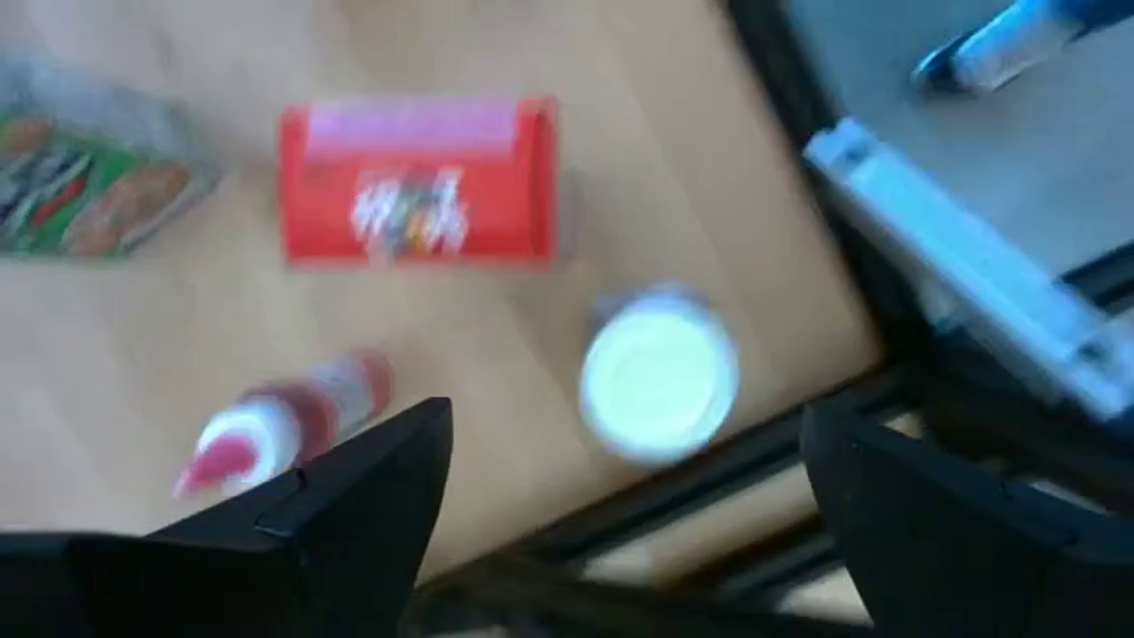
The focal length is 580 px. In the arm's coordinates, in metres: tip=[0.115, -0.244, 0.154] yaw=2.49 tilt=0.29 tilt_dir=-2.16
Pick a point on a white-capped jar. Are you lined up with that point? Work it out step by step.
White-capped jar: at (658, 374)
Going straight down, the gripper lands at: (612, 379)
Offset right in the image ≈ 0.013 m
Offset up in the image ≈ 0.001 m
Image right, in the arm's axes = (cos(yaw), sin(yaw)) = (cos(2.49), sin(2.49)) = (-0.795, 0.606)
Image up, in the arm's axes = (-sin(yaw), cos(yaw)) = (-0.606, -0.795)
Move = offset right × image right + offset up × image up = 0.013 × (-0.795, 0.606) + 0.001 × (-0.606, -0.795) = (-0.011, 0.007) m
Target = tip + move = (0.115, -0.244) + (-0.011, 0.007) = (0.104, -0.237) m
Length of the move = √((-0.011)² + 0.007²) = 0.013 m
Lined up (within 0.02 m)? 0.013 < 0.02, so yes
